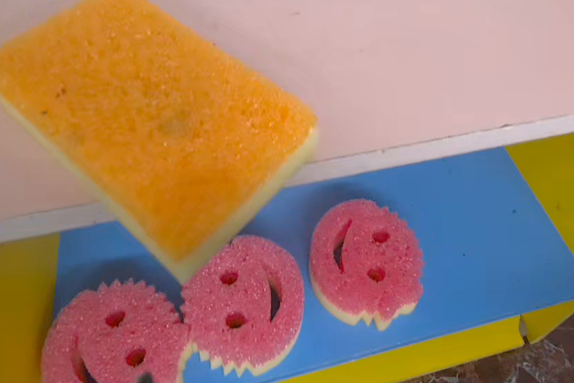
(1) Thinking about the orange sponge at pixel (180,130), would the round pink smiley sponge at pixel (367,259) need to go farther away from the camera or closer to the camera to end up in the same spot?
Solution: Closer.
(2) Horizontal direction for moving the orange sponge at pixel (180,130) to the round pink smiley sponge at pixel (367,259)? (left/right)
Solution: Right.
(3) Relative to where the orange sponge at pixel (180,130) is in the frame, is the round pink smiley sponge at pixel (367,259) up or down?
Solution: Down.
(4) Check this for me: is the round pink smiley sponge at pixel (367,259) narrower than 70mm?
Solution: No.
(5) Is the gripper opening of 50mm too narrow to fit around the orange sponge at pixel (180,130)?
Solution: Yes.
